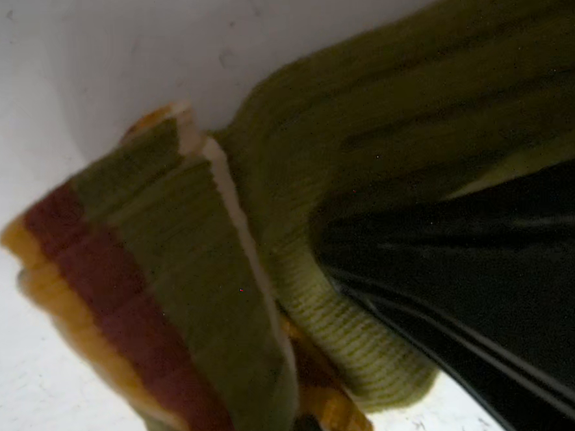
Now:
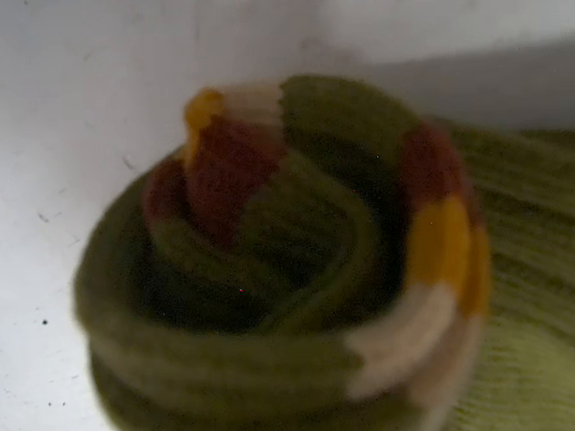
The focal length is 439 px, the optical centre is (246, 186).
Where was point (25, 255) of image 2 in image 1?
out of view
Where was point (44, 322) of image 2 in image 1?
out of view
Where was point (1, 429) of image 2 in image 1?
out of view
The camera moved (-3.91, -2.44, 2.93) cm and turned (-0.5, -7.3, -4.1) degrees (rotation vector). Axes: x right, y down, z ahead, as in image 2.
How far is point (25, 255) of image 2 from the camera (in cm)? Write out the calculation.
Same point in image 1: out of view, so can't triangulate
Depth ≈ 13.0 cm
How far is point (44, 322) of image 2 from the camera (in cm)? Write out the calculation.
Same point in image 1: out of view, so can't triangulate
Depth ≈ 14.3 cm
